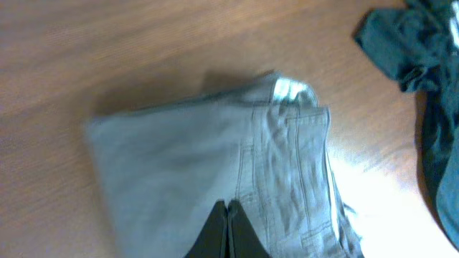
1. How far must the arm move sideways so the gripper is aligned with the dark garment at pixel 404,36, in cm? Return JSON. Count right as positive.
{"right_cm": 28.4}
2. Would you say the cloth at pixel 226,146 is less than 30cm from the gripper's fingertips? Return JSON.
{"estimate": true}
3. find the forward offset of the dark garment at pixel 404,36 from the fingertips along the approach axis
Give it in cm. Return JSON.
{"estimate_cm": 33.4}
